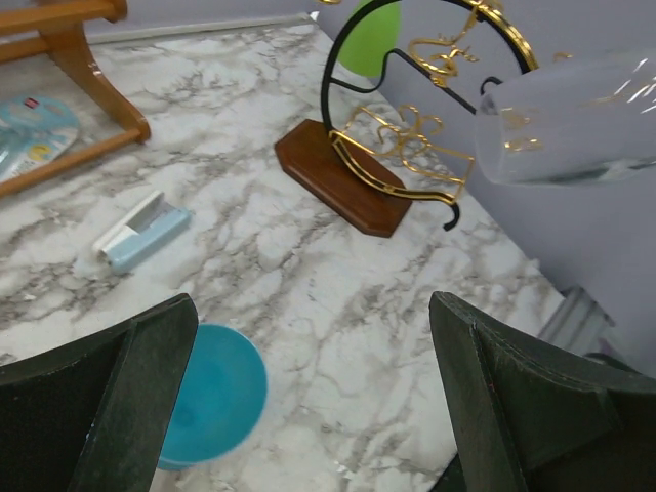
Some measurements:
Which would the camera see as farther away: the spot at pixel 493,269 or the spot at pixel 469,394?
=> the spot at pixel 493,269
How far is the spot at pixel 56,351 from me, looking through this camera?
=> 91 millimeters
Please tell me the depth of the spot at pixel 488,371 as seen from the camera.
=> 97 millimeters
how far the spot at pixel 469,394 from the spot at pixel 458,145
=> 713 millimeters
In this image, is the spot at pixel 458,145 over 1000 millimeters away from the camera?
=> no
